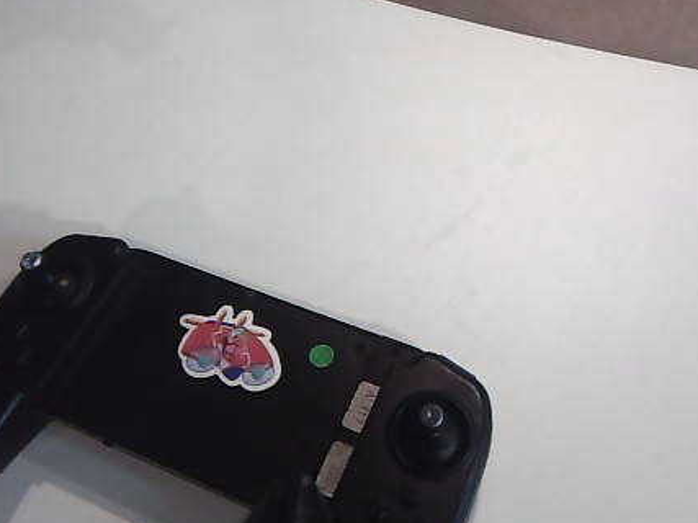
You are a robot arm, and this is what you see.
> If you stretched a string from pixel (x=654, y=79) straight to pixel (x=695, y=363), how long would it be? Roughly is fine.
144 mm
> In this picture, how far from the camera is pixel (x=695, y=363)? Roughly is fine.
301 mm
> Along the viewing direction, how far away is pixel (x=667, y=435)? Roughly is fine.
292 mm
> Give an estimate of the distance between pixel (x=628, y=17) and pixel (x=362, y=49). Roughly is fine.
1086 mm
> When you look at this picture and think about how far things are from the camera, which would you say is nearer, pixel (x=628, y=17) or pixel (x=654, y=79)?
pixel (x=654, y=79)
